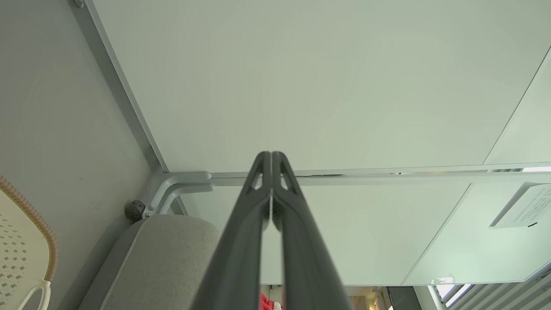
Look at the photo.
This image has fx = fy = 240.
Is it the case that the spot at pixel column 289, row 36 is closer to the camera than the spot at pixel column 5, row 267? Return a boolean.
false
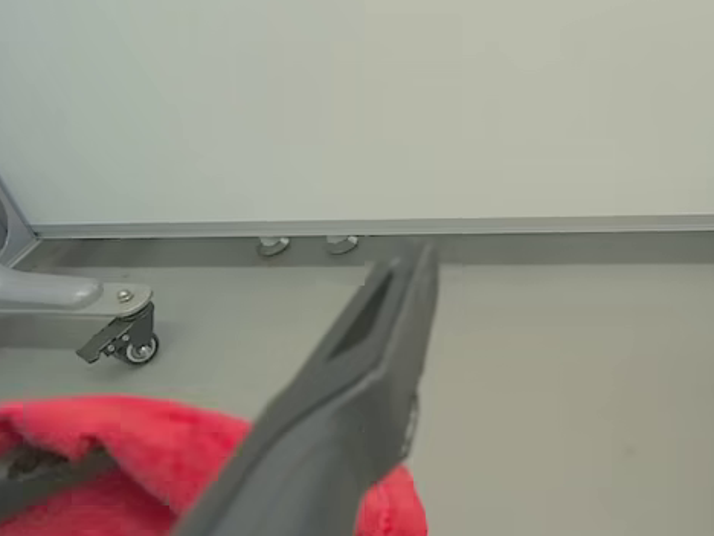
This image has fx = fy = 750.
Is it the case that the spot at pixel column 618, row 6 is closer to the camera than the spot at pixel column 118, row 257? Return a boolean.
true
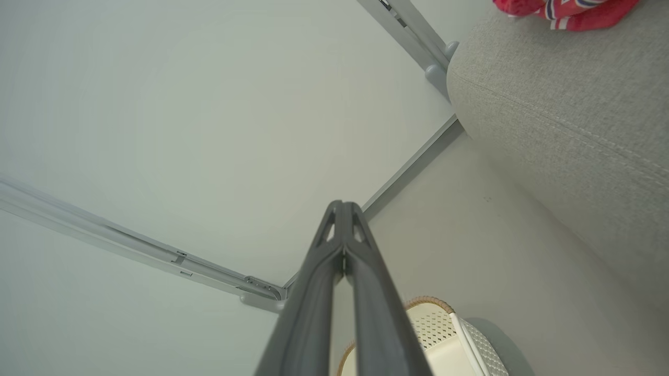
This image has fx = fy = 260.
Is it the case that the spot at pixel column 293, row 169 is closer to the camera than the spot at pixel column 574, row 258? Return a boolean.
false
